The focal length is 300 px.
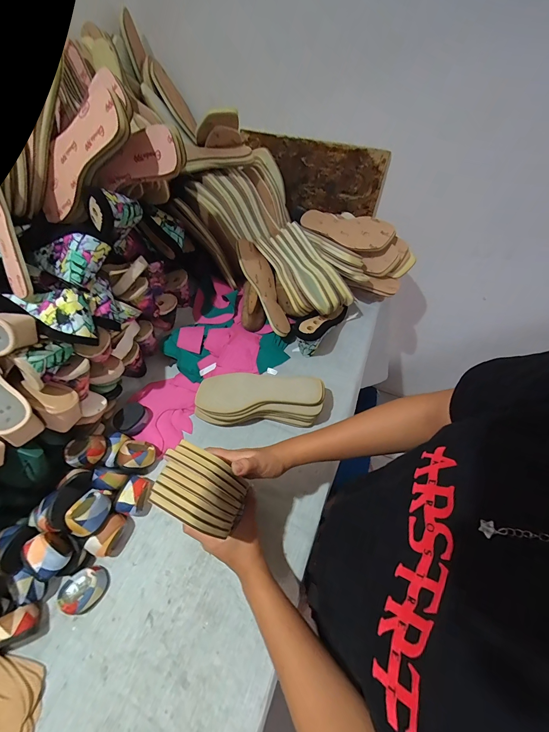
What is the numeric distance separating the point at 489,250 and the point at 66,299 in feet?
2.885

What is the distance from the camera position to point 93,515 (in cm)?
46.3

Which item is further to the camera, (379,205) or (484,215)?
(379,205)

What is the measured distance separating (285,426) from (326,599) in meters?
0.283

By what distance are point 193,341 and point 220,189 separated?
343mm

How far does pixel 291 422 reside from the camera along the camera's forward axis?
0.589 metres

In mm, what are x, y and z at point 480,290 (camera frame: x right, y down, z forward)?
(590, -216, 855)

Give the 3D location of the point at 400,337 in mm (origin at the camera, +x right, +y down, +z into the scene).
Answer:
(481, -109, 1143)

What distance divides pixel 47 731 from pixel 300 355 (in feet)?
2.245

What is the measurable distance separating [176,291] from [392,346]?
85.7 cm

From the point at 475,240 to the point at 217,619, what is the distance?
2.916 feet

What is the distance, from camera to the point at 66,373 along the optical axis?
1.573ft

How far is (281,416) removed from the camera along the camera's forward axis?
584 millimetres

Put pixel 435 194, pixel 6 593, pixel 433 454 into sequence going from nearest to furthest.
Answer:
pixel 433 454
pixel 6 593
pixel 435 194

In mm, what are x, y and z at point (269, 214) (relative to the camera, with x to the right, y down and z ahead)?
(-11, -371, 731)

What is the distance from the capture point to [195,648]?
43.2 centimetres

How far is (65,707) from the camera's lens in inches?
15.82

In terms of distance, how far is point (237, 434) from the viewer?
60.3 cm

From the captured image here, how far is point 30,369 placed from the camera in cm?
42.4

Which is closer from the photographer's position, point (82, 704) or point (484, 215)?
point (82, 704)

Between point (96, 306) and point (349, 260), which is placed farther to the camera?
point (349, 260)

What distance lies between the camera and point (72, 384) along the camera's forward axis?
0.494 m

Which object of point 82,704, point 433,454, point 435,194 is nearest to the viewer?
point 433,454
